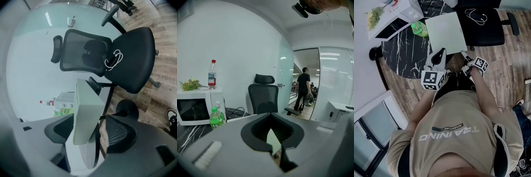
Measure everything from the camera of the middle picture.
Relative to the camera, is point (235, 117) farther off than point (277, 83)? Write 1 for yes and 0 for no.
0
Give the range difference of point (241, 106) relative to point (230, 103). [millimetres]
About 113 mm.
Find the distance between point (317, 67) and the camera. [millimetres]
About 2523 mm.
